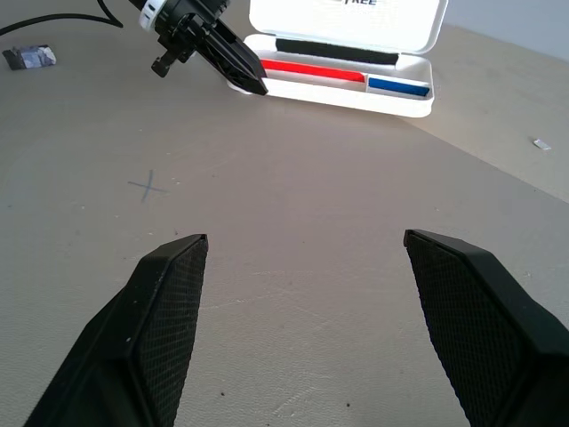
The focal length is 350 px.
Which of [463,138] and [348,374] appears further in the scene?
[463,138]

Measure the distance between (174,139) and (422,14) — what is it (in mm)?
261

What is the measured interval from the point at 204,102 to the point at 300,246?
0.179 metres

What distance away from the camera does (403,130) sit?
319 mm

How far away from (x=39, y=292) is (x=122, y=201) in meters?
0.072

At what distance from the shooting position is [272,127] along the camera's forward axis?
300 millimetres

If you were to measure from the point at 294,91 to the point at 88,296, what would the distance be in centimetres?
24.5

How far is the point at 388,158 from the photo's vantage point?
11.07 inches

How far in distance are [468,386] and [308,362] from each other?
0.355 ft

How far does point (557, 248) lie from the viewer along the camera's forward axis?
0.228 meters

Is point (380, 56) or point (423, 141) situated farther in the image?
point (380, 56)

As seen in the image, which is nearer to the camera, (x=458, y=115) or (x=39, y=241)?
(x=39, y=241)

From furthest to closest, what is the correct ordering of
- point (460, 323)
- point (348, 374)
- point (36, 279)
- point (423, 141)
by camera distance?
point (423, 141), point (36, 279), point (348, 374), point (460, 323)

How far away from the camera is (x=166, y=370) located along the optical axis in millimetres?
69

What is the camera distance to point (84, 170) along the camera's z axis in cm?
25.1

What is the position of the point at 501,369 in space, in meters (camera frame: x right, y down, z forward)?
(0.040, 0.028, 0.062)

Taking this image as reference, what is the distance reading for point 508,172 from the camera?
287 mm

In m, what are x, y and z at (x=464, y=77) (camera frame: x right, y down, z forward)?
(0.231, -0.169, 0.433)

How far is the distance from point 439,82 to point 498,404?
43.2 centimetres

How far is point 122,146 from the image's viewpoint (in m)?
0.271

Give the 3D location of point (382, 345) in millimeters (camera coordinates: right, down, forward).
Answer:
(52, 67, 176)

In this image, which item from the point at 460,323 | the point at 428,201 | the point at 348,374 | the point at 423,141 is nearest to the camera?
the point at 460,323

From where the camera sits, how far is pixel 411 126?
32.6 cm
